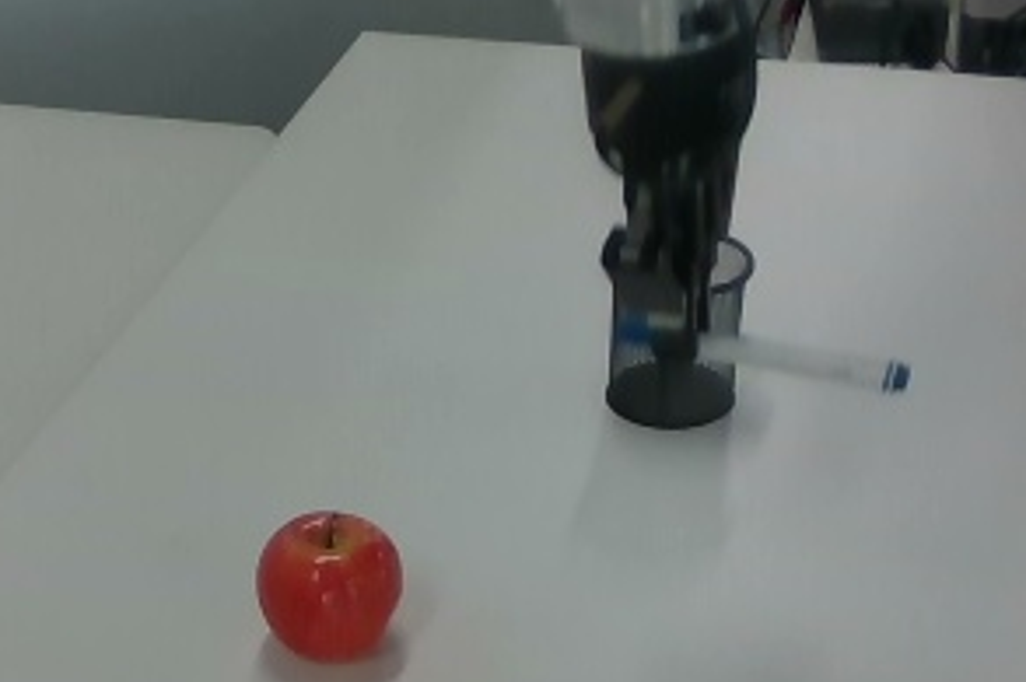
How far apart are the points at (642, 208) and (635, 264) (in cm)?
2.8
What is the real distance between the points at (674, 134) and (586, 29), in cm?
6.3
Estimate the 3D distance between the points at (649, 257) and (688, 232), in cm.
4.3
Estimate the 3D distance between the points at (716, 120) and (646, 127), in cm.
3.1
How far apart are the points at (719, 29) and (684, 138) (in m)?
0.059
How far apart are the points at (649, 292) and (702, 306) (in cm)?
7.7
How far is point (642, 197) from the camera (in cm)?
97.9
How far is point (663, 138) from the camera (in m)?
0.954
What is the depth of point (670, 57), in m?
0.935
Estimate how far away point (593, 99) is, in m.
0.968
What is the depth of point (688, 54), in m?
0.951
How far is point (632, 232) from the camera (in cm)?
97.8
